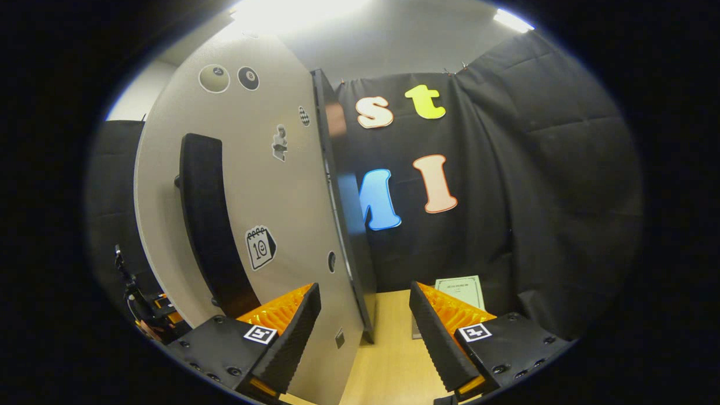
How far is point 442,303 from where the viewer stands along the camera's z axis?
0.325 feet

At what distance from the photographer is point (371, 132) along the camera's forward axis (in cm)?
90.5

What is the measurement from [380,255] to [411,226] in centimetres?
21.8

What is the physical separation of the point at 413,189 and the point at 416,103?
1.846 ft

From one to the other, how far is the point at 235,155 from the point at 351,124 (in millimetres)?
876

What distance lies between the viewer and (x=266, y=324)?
0.241 feet

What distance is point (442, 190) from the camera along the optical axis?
2.690 feet

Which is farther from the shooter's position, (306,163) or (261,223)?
(306,163)

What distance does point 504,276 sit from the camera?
665 millimetres

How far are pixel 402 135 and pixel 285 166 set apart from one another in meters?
0.780

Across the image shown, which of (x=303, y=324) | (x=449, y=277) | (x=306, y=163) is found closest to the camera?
(x=303, y=324)

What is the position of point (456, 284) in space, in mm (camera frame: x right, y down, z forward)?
(334, 323, 525)

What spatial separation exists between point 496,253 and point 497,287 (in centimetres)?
23.1

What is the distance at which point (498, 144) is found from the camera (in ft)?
2.093

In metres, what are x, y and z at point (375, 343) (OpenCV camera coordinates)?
(0.048, 0.526, 0.446)

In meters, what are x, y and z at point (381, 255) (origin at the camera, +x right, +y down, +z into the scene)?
(0.104, 0.291, 0.861)

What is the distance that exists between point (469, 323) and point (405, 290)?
0.798m

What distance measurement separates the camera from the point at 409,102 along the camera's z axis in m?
0.879

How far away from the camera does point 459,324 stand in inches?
2.81

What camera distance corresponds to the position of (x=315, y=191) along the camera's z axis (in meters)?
0.329

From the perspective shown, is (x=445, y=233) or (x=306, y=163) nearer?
(x=306, y=163)

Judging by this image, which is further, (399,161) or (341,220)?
(399,161)

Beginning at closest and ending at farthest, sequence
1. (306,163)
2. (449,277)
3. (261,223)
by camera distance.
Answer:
(261,223)
(306,163)
(449,277)
